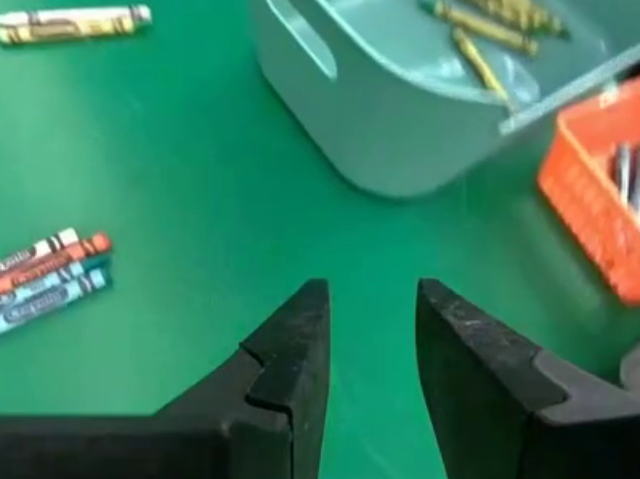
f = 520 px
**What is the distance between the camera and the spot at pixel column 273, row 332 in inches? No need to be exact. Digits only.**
3

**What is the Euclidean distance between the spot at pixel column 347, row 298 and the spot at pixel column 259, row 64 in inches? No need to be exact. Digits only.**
7

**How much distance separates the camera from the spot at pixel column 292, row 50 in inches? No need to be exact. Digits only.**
10

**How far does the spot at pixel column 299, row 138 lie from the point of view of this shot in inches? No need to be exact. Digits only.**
12

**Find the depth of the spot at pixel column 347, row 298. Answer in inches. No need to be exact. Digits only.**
11

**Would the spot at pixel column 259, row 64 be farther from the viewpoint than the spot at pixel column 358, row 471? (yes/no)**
yes

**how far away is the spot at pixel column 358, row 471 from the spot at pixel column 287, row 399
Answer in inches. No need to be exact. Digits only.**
8

